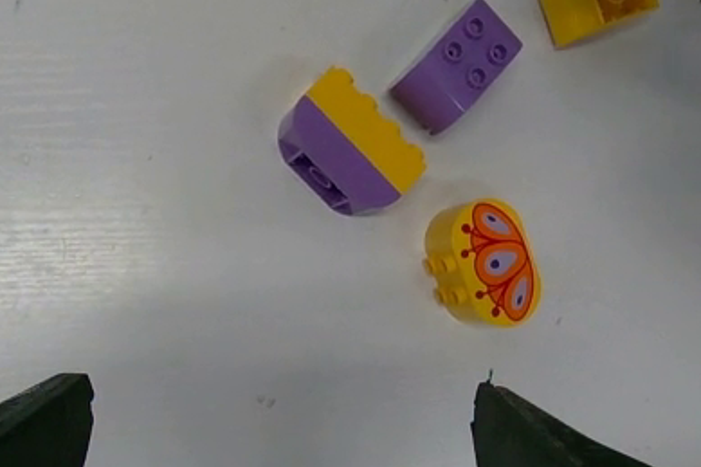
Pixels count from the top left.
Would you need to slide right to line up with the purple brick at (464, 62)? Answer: yep
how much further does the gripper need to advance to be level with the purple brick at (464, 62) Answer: 0.213 meters
